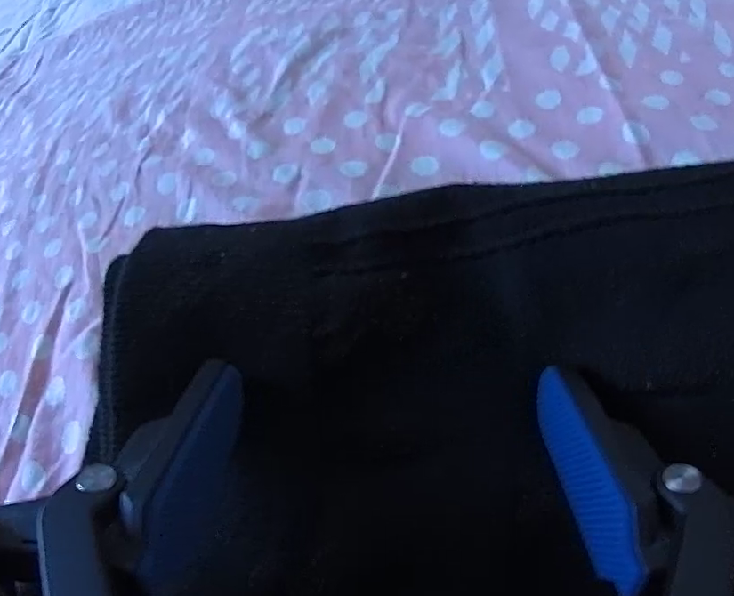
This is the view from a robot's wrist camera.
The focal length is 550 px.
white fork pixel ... Not visible.
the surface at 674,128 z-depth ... 14.8 centimeters.
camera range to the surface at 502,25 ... 20.6 centimeters.
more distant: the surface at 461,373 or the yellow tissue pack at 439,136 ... No yellow tissue pack in view.
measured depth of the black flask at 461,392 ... Not in view.
